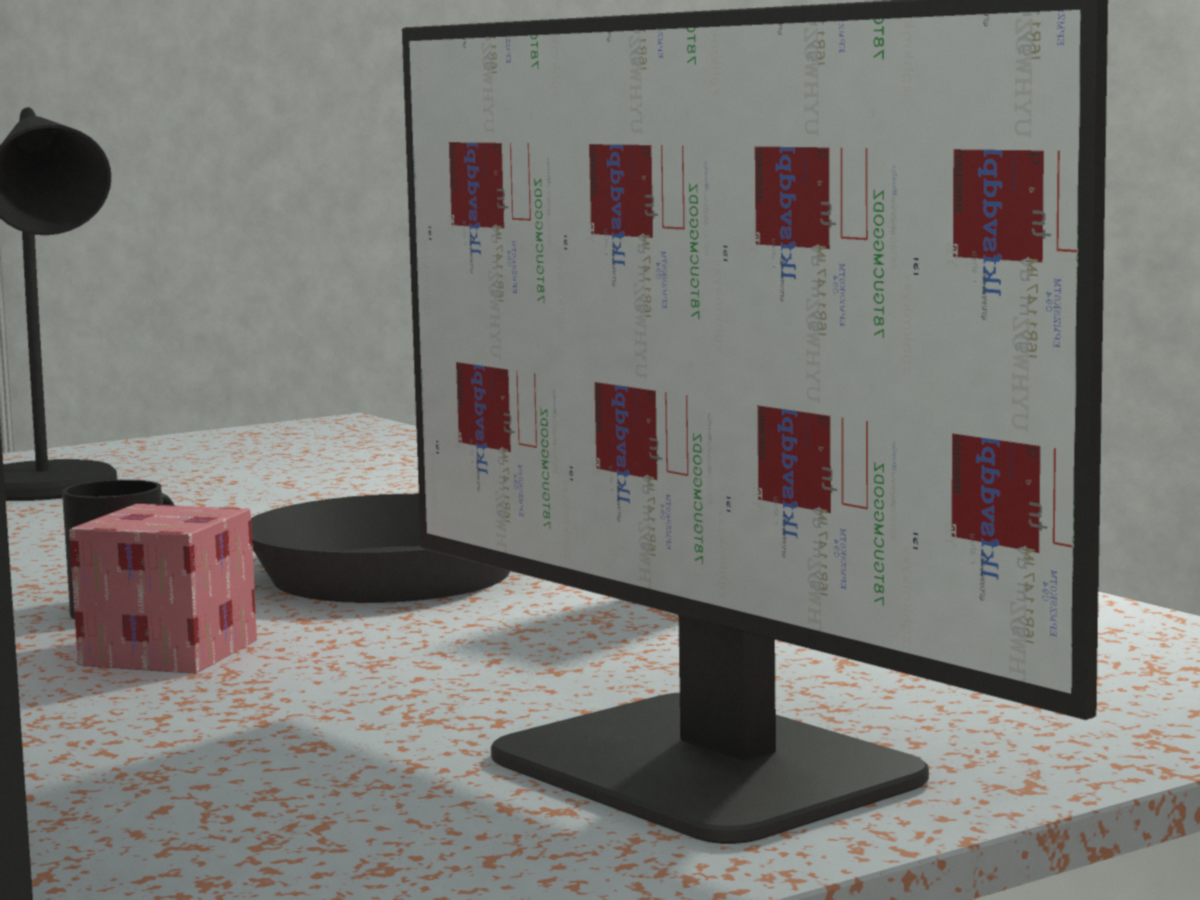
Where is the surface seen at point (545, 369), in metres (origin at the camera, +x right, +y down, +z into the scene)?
(-0.033, -0.049, 1.333)

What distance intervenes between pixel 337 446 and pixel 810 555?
131.8cm

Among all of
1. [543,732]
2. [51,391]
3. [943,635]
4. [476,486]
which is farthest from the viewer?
[51,391]

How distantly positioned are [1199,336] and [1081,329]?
10.870ft

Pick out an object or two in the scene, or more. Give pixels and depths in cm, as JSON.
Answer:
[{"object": "pan", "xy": [360, 569], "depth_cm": 167.4}]

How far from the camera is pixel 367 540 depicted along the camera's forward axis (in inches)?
73.92

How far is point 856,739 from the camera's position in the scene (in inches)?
50.69

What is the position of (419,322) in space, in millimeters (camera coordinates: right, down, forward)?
(-118, -83, 1432)

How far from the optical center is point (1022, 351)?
1.046 m

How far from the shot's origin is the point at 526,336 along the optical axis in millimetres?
1344

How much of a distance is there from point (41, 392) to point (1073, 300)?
1.409 meters

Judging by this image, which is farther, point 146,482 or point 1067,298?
point 146,482

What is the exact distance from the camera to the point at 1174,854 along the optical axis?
12.028ft

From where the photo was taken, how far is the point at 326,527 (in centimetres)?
186.7

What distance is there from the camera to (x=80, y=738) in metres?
1.358

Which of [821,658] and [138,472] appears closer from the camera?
[821,658]

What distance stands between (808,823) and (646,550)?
19.6cm

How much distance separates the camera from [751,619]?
121.8 cm
